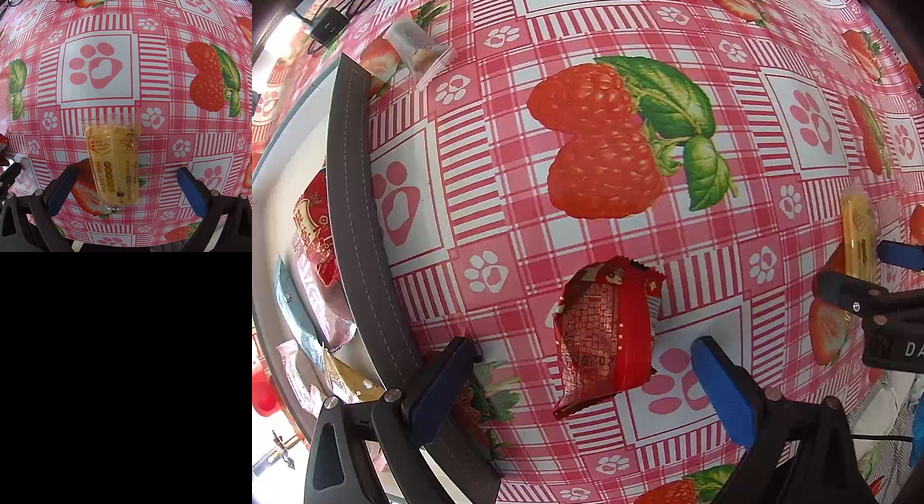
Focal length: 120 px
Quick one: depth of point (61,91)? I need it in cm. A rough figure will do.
Roughly 11 centimetres.
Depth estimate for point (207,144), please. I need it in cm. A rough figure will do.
Roughly 11 centimetres.
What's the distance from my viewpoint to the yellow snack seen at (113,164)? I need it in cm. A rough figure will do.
About 10 centimetres.
